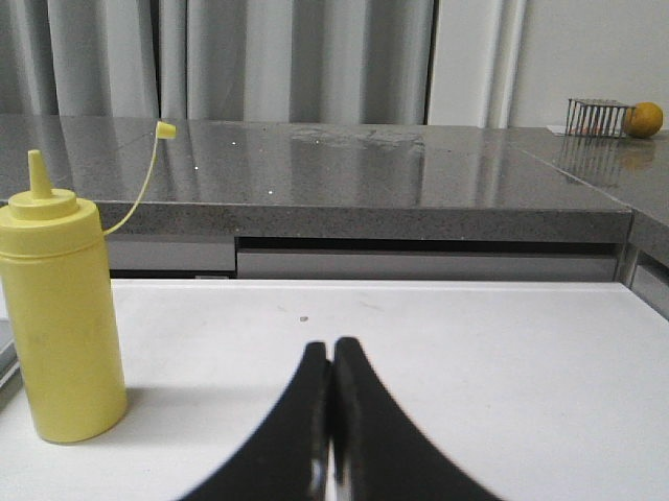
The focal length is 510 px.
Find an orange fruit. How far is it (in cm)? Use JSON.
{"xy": [646, 119], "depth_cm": 101.7}
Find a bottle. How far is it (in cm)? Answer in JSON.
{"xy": [62, 312], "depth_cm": 32.6}
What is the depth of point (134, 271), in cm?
61.5
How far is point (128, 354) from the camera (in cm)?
46.4
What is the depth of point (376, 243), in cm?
62.7
